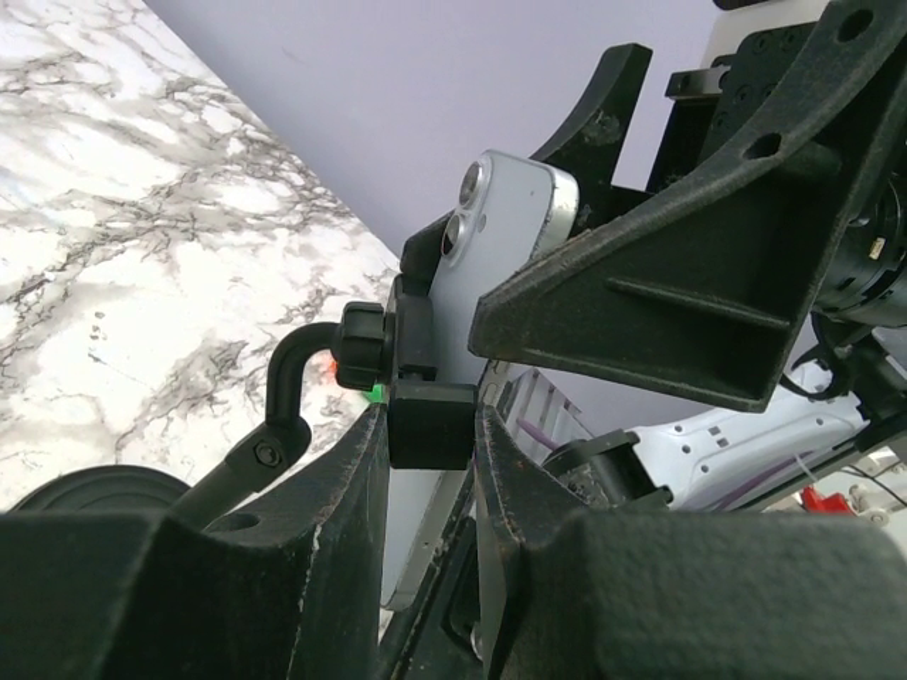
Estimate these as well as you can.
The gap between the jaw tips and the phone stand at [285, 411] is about 7.1 centimetres.
